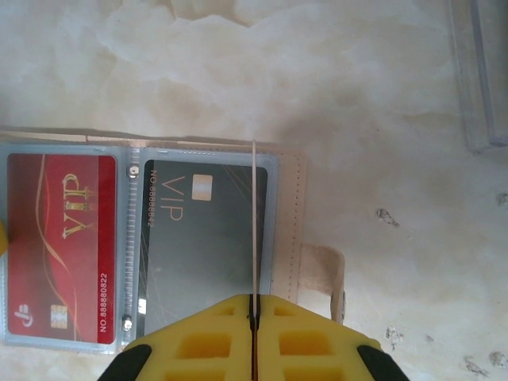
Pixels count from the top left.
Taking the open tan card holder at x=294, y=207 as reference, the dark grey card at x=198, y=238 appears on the left side in the photo.
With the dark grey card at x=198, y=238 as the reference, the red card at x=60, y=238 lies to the left in the picture.
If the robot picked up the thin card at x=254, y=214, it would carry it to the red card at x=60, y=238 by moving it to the left in the frame.
